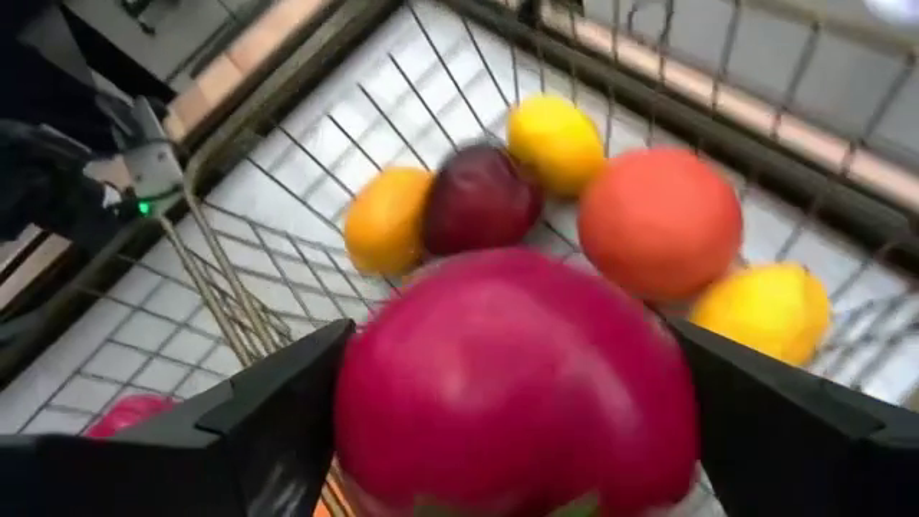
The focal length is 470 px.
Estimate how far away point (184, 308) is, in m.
0.400
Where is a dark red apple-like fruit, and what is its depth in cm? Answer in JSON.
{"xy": [483, 207], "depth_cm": 25.8}
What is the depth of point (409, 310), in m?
0.082
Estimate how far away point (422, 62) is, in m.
0.428
